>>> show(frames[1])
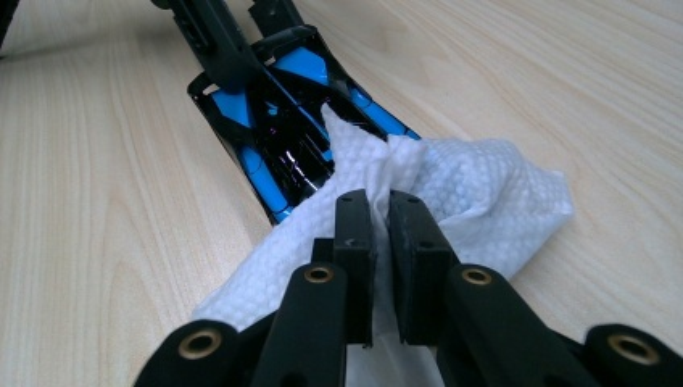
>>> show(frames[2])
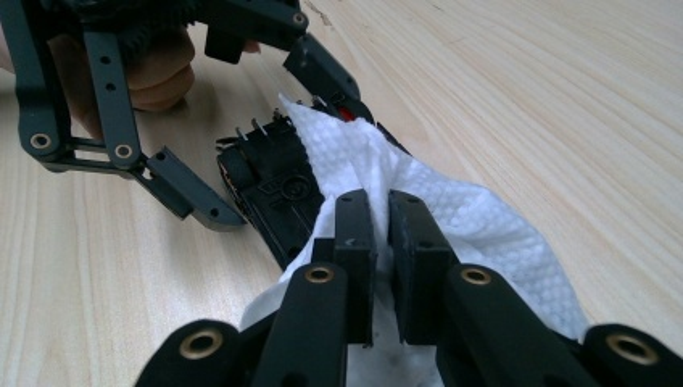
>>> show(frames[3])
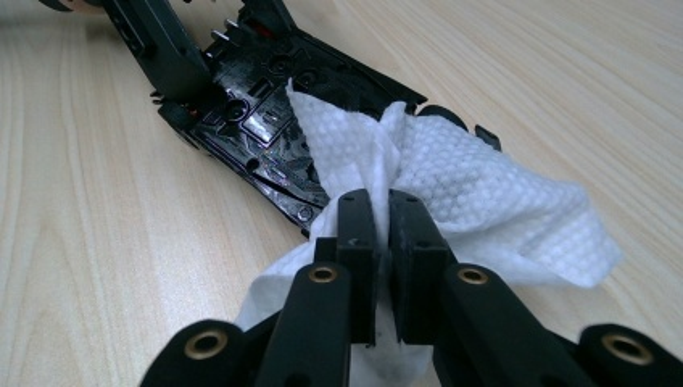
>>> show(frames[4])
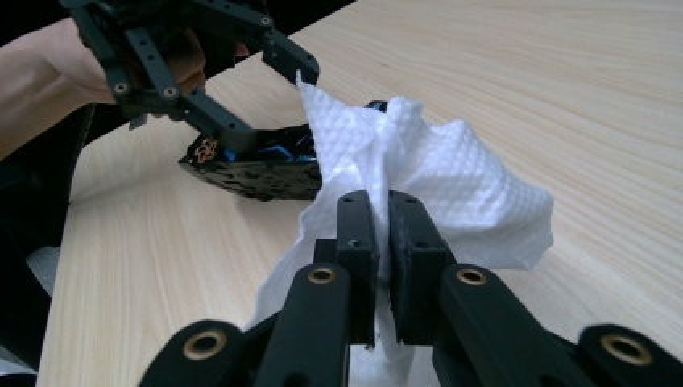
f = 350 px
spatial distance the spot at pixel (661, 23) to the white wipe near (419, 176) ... 29.0 cm
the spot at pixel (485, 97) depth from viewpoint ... 26.8 cm
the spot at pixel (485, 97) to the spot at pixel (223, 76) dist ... 36.2 cm
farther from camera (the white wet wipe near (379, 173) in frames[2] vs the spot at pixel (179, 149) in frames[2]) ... the spot at pixel (179, 149) in frames[2]
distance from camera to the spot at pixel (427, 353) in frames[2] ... 8.3 cm
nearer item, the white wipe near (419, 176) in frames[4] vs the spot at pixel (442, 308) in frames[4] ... the spot at pixel (442, 308) in frames[4]
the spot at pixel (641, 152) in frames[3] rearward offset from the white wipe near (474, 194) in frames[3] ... 7.4 cm
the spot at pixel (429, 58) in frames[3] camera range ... 21.2 cm
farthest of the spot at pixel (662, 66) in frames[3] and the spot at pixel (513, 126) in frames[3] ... the spot at pixel (662, 66) in frames[3]
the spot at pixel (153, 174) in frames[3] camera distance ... 16.0 cm
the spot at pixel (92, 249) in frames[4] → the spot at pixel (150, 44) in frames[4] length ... 19.1 cm
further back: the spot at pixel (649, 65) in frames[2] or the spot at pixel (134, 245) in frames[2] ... the spot at pixel (649, 65) in frames[2]
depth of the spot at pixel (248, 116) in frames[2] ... 20.9 cm
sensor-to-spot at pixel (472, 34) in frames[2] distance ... 24.2 cm
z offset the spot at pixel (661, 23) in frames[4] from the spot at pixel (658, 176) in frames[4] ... 8.8 cm
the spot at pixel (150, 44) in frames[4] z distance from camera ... 18.6 cm
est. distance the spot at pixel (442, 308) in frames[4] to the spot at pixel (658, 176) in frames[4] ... 18.1 cm
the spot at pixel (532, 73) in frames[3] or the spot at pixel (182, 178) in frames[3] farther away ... the spot at pixel (532, 73) in frames[3]
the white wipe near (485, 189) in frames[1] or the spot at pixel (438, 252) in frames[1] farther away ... the white wipe near (485, 189) in frames[1]
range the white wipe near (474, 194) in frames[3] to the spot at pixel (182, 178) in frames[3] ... 12.6 cm
